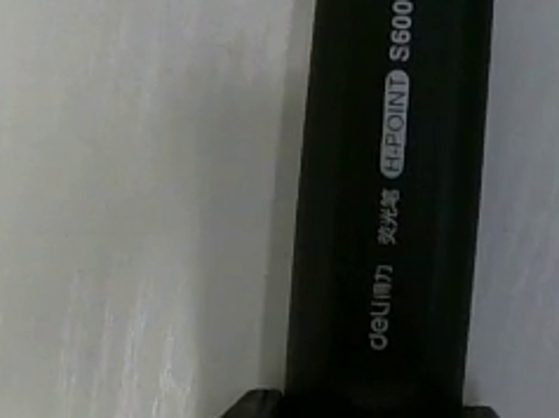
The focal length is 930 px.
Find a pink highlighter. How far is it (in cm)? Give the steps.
Pixel: (398, 83)
Edges: (292, 300), (467, 314)
Size in the image = √((467 - 292)² + (314 - 300)²) = 176 px
Actual size ≈ 2.5 cm
Distance = focal length · actual size / size in the image = 930 · 2.5 / 176 = 13.2 cm
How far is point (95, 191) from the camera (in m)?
0.141
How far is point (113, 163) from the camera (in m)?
0.139
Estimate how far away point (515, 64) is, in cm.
13.3
